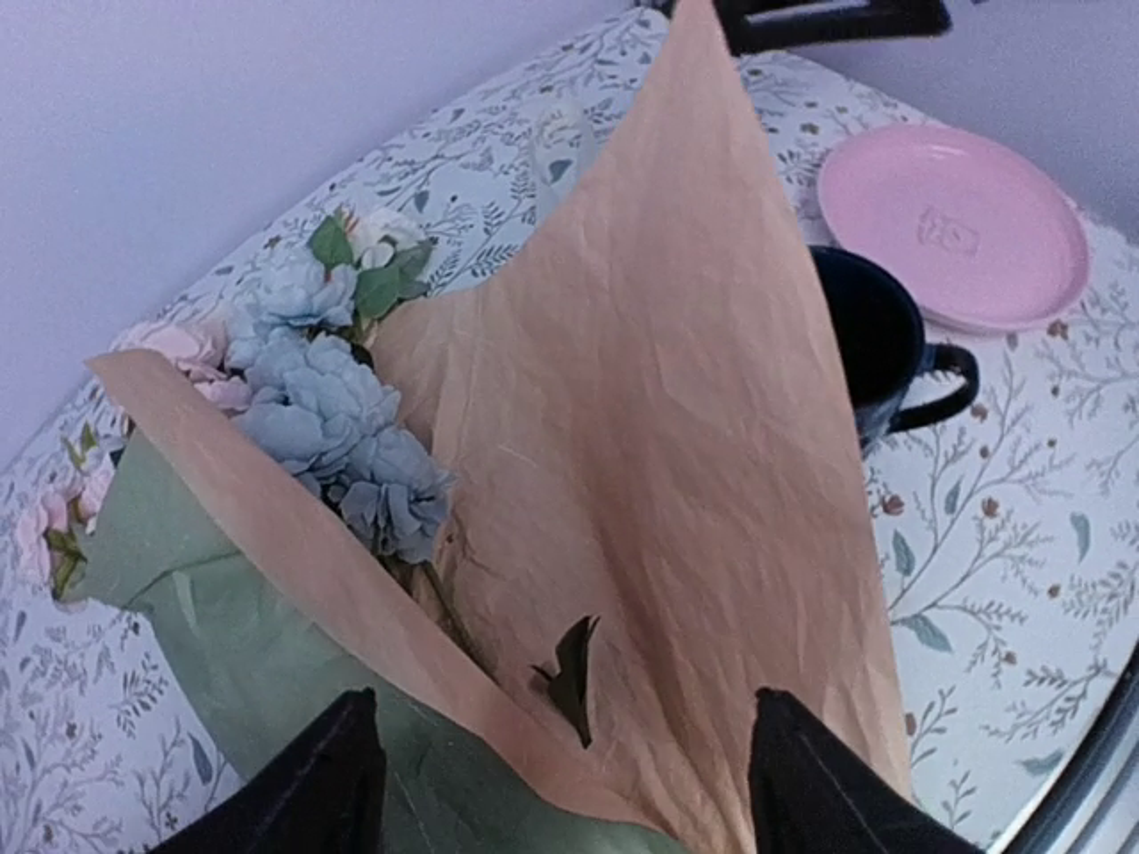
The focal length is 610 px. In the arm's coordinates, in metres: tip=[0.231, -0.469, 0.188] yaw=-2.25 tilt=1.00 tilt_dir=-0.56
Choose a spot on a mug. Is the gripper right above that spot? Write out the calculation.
Mug: pixel (876, 319)
Where the gripper would land: (640, 740)
Error right in the picture ≈ 0.124 m
Error up in the picture ≈ 0.165 m
Picture right, in the arm's axes = (cos(yaw), sin(yaw)) = (cos(-2.25), sin(-2.25)) = (-0.628, -0.778)
Picture up, in the arm's axes = (-sin(yaw), cos(yaw)) = (0.778, -0.628)
Move = error right * picture right + error up * picture up = 0.124 * (-0.628, -0.778) + 0.165 * (0.778, -0.628) = (0.050, -0.200) m
New position = tip + move = (0.231, -0.469) + (0.050, -0.200) = (0.281, -0.669) m
Length of the move = sqrt(0.050^2 + (-0.200)^2) = 0.206 m
Lined up (within 0.02 m)? 0.206 >= 0.02, so no
